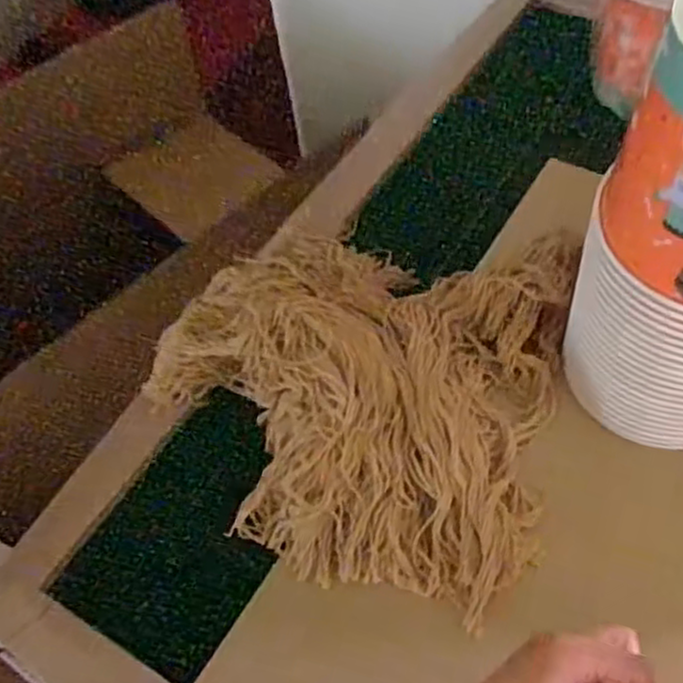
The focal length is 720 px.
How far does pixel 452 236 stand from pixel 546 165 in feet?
0.41

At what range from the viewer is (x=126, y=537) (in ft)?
1.92

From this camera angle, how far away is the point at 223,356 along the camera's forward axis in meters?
0.61

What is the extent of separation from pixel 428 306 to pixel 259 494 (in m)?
0.20

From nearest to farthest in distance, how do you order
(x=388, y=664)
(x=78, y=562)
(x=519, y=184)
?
(x=388, y=664) → (x=78, y=562) → (x=519, y=184)

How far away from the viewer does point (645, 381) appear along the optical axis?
507 millimetres

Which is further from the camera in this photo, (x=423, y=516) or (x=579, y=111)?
(x=579, y=111)

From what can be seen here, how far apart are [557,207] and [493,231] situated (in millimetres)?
63

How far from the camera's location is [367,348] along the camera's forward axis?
1.852ft

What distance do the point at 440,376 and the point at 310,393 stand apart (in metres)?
0.10

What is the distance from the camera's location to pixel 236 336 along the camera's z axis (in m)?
0.60

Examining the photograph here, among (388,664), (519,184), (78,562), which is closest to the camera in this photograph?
(388,664)

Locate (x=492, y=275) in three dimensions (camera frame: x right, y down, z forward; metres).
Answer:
(0.124, -0.053, 0.594)

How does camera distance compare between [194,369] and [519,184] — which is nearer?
[194,369]

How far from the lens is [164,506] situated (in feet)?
1.97

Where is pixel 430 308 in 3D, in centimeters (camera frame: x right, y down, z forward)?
(7.4, -2.6, 59.6)

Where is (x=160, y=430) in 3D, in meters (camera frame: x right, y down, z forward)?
(-0.149, 0.075, 0.603)

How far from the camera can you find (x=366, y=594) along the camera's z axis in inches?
19.84

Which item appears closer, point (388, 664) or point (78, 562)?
point (388, 664)

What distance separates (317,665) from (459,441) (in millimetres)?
188

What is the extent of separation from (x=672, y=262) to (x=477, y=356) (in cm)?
20.0

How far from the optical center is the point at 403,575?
505mm

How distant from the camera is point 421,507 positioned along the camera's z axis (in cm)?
51.7
